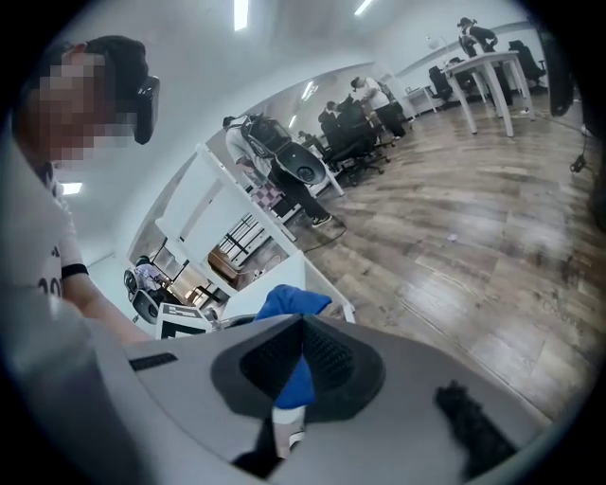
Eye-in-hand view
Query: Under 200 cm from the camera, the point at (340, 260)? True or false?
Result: True
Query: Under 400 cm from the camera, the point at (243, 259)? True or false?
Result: True
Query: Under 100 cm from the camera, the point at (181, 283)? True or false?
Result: False
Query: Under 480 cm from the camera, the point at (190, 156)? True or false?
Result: True
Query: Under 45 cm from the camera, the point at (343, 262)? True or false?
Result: False
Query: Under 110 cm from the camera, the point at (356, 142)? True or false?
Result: False
